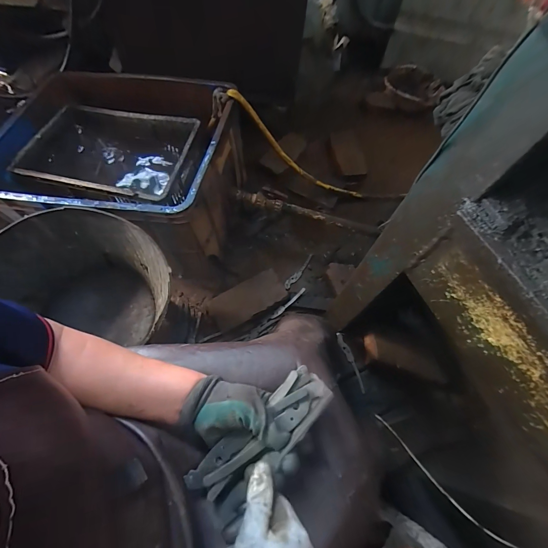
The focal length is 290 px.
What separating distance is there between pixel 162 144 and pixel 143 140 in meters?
0.067

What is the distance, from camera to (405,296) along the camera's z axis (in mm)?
978

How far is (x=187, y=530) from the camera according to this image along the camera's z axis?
0.290m

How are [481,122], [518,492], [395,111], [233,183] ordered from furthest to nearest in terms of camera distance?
[395,111], [233,183], [518,492], [481,122]

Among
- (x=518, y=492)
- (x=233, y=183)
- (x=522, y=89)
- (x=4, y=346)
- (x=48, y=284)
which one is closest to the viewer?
(x=4, y=346)

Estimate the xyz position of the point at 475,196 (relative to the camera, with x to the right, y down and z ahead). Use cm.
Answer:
(23.9, -9.2, 34.5)

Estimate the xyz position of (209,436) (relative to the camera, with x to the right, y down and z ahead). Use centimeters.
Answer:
(-7.6, 19.3, 34.6)

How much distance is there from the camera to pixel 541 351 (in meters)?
0.342

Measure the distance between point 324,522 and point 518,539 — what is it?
17.12 inches

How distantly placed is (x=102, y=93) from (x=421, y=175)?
3.975 feet

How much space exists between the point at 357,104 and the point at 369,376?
155.7cm

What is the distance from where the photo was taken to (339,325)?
0.860 meters

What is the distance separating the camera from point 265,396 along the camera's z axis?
1.222ft

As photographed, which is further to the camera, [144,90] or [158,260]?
[144,90]

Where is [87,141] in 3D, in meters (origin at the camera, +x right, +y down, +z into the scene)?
(-0.647, -0.460, 1.009)

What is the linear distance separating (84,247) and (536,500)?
1041 millimetres

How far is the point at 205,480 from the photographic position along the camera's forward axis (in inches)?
12.75

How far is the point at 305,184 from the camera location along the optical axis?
1193mm

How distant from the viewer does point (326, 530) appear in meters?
0.321

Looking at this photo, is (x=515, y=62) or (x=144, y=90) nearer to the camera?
(x=515, y=62)

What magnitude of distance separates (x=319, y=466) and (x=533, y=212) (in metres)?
0.386

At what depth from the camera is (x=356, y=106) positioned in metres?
1.688

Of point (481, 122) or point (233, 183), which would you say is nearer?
point (481, 122)
